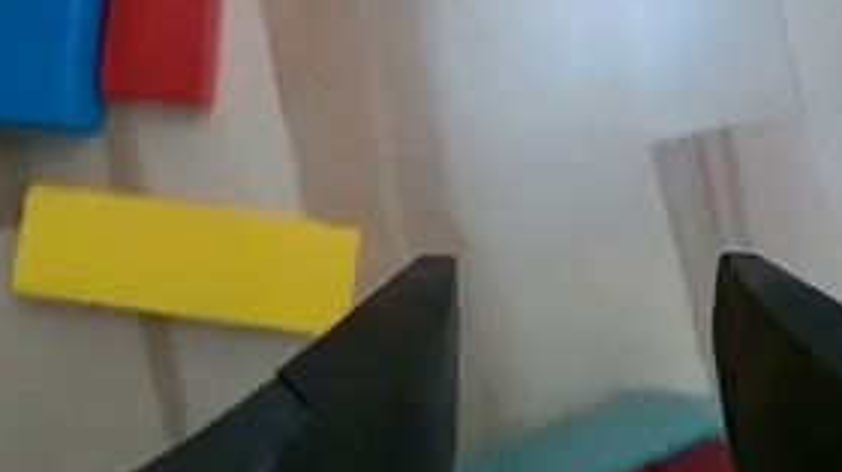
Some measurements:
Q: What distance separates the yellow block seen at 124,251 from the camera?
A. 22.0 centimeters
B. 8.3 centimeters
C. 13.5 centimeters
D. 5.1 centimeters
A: A
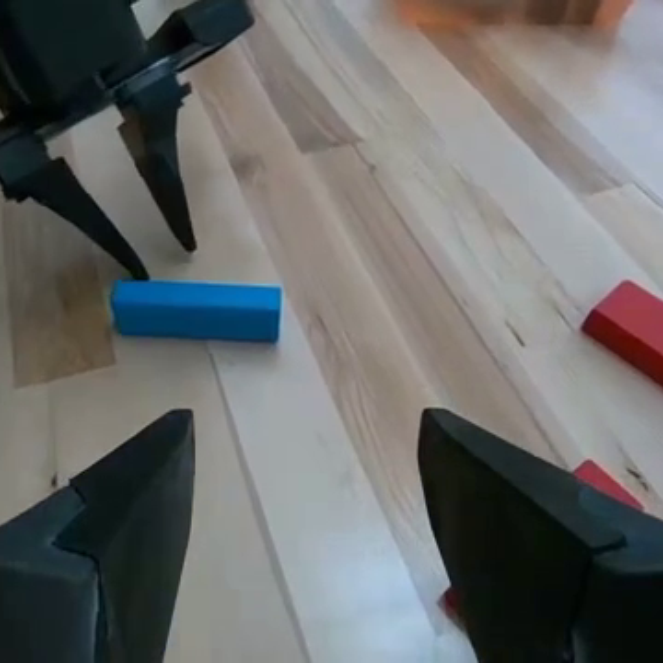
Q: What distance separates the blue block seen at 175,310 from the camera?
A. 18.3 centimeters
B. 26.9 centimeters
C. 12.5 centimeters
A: B
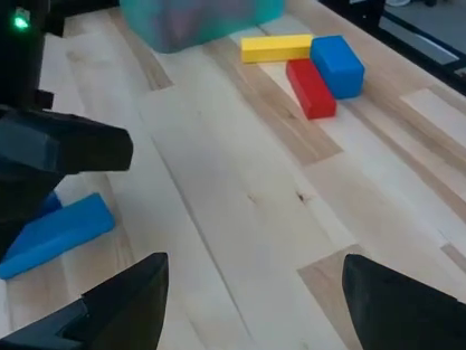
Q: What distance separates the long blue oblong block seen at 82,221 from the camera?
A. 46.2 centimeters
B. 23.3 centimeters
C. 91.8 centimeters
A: B
